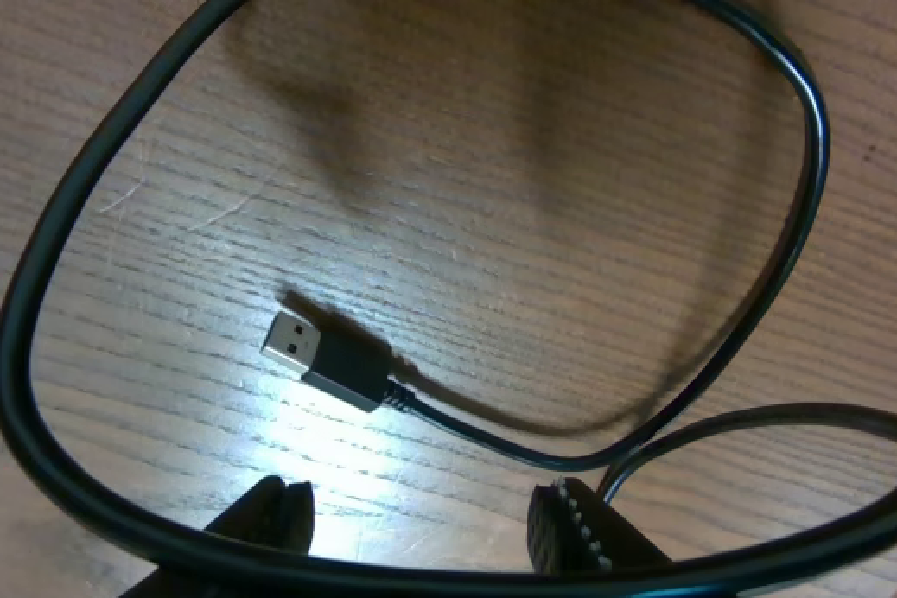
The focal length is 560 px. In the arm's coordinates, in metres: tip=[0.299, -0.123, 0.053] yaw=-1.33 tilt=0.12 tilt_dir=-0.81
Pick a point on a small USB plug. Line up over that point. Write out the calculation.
Small USB plug: pixel (343, 363)
Going straight down, the gripper lands at: (396, 345)
Error right in the picture: about -0.015 m
Error up in the picture: about -0.001 m
Picture right, in the arm's axes = (cos(yaw), sin(yaw)) = (cos(-1.33), sin(-1.33)) = (0.238, -0.971)
Picture up, in the arm's axes = (-sin(yaw), cos(yaw)) = (0.971, 0.238)
Move = error right * picture right + error up * picture up = -0.015 * (0.238, -0.971) + (-0.001) * (0.971, 0.238) = (-0.005, 0.014) m
Target = tip + move = (0.299, -0.123) + (-0.005, 0.014) = (0.294, -0.109) m
Distance to move = sqrt((-0.005)^2 + 0.014^2) = 0.015 m
Lined up to begin with (within 0.02 m)? 0.015 < 0.02, so yes
